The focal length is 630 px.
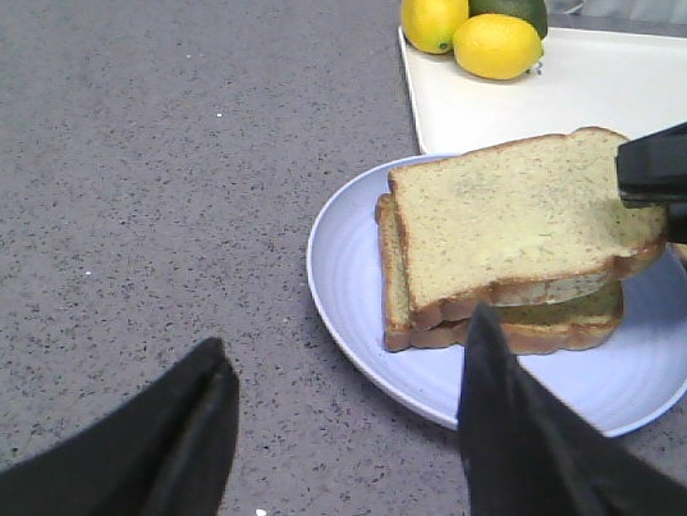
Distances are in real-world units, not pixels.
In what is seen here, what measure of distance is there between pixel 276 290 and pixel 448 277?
10.9cm

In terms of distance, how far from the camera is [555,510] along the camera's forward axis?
80mm

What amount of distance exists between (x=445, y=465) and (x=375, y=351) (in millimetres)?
70

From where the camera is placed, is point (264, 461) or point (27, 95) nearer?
point (264, 461)

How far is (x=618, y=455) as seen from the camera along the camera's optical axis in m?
0.08

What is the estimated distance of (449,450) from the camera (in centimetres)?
31.0

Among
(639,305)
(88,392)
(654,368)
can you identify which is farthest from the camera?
(639,305)

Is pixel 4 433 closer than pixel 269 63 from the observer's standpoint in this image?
Yes

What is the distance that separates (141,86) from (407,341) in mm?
339

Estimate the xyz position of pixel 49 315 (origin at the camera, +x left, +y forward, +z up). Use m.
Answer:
(0.161, 0.352, -0.031)

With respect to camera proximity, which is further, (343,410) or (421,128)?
(421,128)

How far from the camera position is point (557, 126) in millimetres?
535

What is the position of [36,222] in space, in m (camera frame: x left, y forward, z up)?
(0.194, 0.406, 0.023)

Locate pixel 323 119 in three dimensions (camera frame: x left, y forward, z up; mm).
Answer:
(17, 519, 115)

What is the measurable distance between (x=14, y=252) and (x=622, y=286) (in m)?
0.37

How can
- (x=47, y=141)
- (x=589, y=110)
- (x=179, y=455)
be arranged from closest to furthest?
(x=179, y=455) < (x=47, y=141) < (x=589, y=110)

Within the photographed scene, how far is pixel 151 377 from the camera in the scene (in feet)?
1.07

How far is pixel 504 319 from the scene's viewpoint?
1.119 ft

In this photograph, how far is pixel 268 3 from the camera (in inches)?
26.79

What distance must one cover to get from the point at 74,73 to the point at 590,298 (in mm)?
449

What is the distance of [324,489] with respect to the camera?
29.1 cm

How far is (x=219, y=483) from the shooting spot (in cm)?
10.8

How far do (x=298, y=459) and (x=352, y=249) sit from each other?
0.14 m
